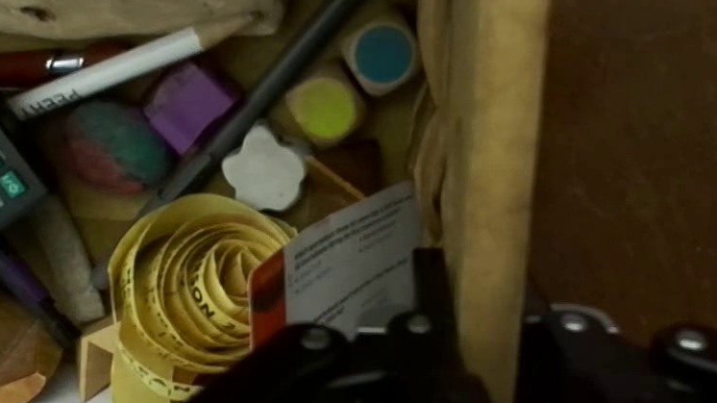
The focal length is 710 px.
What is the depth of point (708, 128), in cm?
22.8
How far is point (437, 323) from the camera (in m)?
0.128
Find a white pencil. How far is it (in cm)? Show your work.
Location: (190, 41)
Edges: (12, 110), (258, 14)
Size in pixels = √((258 - 12)² + (110 - 14)²) = 264 px
Real size ≈ 8.2 cm
Distance = focal length · real size / size in pixels = 710 · 8.2 / 264 = 22.1 cm
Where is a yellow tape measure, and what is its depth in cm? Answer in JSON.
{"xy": [190, 250], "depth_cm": 20.9}
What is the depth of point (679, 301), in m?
0.239
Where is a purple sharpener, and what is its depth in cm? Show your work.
Location: (194, 96)
Edges: (158, 133), (214, 73)
Size in pixels = √((214 - 158)² + (133 - 73)²) = 82 px
Real size ≈ 2.5 cm
Distance = focal length · real size / size in pixels = 710 · 2.5 / 82 = 21.6 cm
